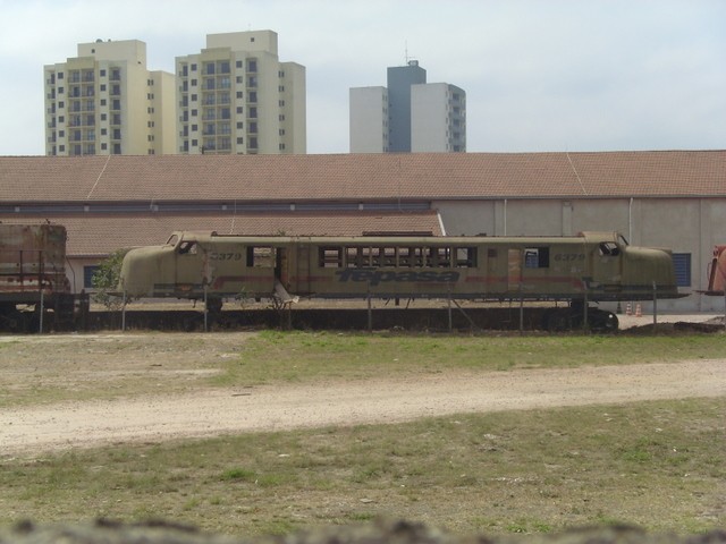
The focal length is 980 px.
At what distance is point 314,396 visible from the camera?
17703 millimetres

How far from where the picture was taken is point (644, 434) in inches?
553

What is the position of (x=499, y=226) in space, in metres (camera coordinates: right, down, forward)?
(6.80, -2.28, 48.50)

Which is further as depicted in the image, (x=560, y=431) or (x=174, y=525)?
(x=560, y=431)

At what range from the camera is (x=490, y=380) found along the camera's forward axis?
20078mm

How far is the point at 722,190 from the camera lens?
1905 inches

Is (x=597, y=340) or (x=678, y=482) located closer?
(x=678, y=482)

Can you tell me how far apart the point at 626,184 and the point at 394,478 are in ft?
134

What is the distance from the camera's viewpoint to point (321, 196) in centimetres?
4950

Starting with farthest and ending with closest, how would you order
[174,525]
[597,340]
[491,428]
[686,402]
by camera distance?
[597,340], [686,402], [491,428], [174,525]

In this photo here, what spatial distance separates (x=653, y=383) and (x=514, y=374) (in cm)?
298

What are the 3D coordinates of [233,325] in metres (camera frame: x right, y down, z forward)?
(-4.40, 1.83, 33.06)

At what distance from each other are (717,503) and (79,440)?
8.28m

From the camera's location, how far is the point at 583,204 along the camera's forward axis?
48.3 metres

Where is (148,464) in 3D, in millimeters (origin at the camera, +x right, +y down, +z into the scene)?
(-2633, 2355, 11945)

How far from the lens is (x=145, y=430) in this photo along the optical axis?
46.6 ft

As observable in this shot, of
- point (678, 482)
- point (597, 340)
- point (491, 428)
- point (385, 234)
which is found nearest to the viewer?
point (678, 482)

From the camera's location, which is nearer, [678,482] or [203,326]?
[678,482]

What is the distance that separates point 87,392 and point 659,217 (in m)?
36.1

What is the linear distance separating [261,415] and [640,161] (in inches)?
1620

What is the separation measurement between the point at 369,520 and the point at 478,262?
23.8 meters

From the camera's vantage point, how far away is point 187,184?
2007 inches

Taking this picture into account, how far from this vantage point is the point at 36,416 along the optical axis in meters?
15.5
